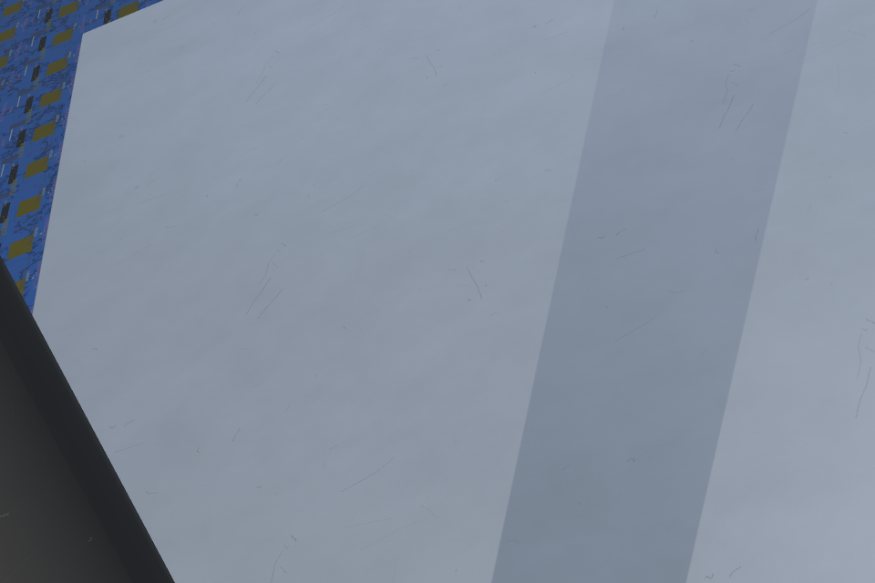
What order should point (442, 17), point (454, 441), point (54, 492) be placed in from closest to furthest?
point (54, 492) < point (454, 441) < point (442, 17)

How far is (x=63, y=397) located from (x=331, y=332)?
69.5 cm

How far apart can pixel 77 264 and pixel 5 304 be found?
3.057 feet

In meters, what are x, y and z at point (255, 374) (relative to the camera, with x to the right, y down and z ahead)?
(-0.108, 0.049, 1.175)

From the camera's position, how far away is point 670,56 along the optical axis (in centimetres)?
130.3

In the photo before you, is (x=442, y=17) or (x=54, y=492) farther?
(x=442, y=17)

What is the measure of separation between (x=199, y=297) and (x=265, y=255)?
5.1cm

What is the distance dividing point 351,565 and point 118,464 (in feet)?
0.722

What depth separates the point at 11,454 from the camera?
468 millimetres

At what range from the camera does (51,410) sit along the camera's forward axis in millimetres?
480

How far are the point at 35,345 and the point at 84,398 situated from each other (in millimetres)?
763

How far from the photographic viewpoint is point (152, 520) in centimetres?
109.1

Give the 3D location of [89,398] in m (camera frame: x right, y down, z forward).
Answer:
(-0.215, 0.066, 1.229)

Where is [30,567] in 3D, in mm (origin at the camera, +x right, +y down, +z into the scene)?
(-98, 66, 477)

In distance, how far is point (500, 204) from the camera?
48.37 inches

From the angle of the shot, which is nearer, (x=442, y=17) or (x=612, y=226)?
(x=612, y=226)

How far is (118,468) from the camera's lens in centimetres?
114.8

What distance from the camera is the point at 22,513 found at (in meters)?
0.472

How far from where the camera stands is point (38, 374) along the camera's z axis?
47.8 cm

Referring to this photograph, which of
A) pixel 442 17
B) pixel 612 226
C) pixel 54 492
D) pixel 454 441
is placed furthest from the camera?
pixel 442 17

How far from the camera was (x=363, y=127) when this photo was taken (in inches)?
54.88

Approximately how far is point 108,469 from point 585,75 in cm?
86.8
